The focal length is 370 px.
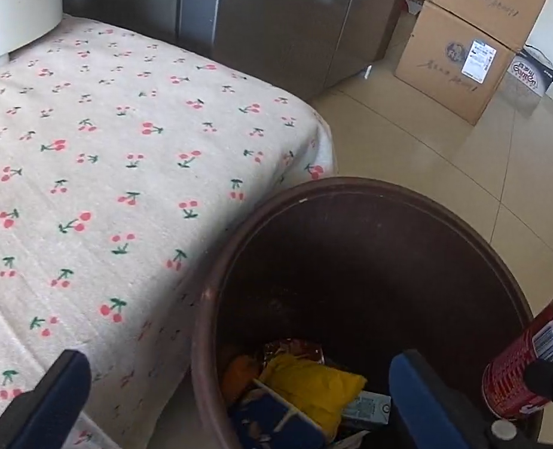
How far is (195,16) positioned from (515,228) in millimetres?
846

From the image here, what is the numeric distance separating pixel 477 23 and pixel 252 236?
1109 millimetres

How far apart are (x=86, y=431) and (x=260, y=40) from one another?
533 millimetres

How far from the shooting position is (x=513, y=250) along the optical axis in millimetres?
736

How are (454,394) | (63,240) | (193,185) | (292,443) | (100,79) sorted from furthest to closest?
(292,443), (100,79), (193,185), (63,240), (454,394)

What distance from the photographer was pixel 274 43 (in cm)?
54.5

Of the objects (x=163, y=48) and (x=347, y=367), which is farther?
(x=347, y=367)

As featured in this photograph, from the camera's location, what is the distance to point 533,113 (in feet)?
4.817

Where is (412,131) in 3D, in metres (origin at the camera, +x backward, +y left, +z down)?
(-0.915, -0.364, -0.249)

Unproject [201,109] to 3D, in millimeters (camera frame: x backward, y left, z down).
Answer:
(-253, 53, -84)

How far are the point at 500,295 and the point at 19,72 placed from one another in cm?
47.3

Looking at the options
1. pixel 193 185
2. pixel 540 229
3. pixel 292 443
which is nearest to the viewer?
pixel 193 185

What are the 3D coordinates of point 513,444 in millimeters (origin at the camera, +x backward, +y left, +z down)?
(-59, -55, 47)

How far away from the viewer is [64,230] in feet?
0.537

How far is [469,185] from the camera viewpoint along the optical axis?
0.837 m

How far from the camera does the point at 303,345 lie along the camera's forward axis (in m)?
0.448

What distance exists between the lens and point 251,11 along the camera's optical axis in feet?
1.478

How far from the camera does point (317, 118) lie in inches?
11.42

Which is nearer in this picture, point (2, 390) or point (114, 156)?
point (2, 390)

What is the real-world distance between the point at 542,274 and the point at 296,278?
0.744 meters

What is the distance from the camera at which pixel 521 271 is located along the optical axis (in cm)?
70.2

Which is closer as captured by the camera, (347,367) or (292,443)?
(292,443)

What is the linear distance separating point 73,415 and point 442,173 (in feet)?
2.953
